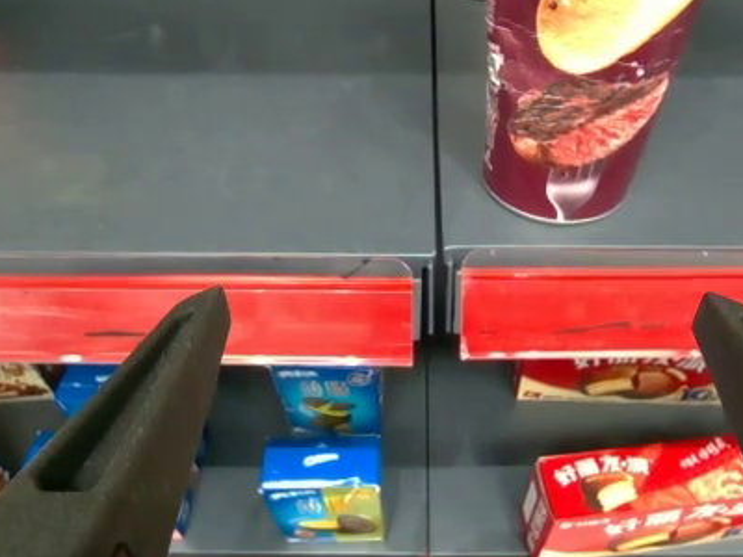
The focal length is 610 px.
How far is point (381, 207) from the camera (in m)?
0.261
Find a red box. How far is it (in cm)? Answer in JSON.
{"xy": [617, 502], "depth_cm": 47.4}
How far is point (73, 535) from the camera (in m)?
0.070
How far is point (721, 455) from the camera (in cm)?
49.2
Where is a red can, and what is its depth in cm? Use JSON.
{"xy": [584, 49], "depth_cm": 19.4}
